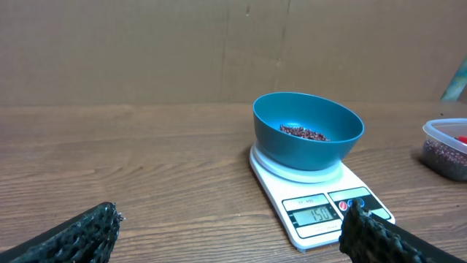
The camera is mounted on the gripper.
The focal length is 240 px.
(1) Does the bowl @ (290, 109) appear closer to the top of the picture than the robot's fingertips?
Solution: Yes.
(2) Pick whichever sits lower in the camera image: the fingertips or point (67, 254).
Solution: Point (67, 254).
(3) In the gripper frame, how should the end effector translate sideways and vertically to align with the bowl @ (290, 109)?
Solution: Right by 105 millimetres; down by 84 millimetres.
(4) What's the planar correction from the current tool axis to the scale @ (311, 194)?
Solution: Right by 108 millimetres; down by 150 millimetres.
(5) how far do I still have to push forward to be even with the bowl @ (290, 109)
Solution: 346 millimetres.
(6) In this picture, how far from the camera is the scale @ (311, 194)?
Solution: 328 millimetres.
